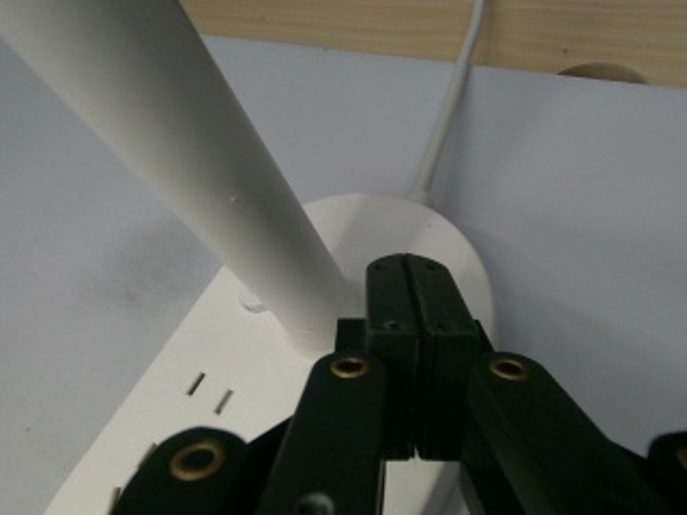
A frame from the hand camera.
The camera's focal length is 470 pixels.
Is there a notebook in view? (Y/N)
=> N
